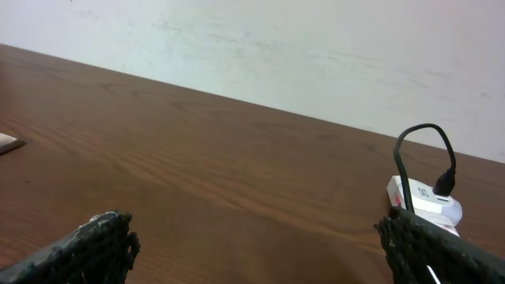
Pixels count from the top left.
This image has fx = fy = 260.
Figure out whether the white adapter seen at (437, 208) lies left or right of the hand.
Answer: It's right for the white adapter seen at (437, 208).
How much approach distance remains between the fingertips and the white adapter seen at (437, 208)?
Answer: It's 6.9 inches.
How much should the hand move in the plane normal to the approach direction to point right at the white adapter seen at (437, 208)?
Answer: The gripper should go 8.9 inches to the right and 5.2 inches down.
